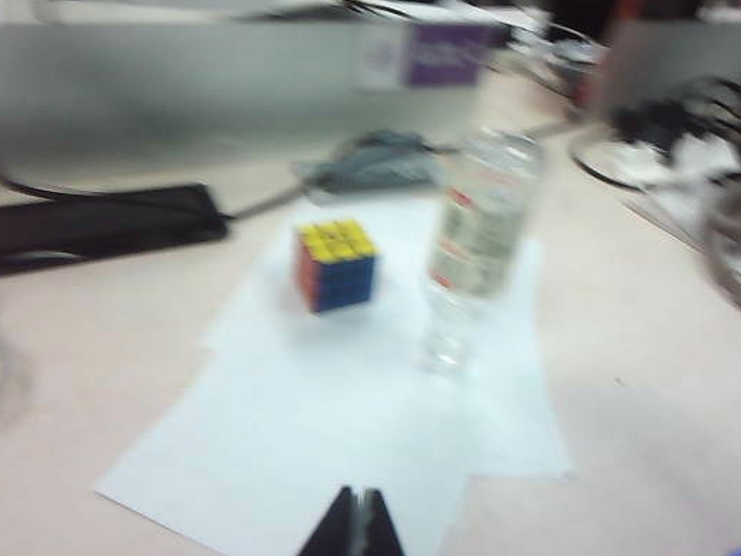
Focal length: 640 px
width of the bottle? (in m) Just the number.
0.054
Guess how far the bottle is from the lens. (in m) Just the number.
0.421
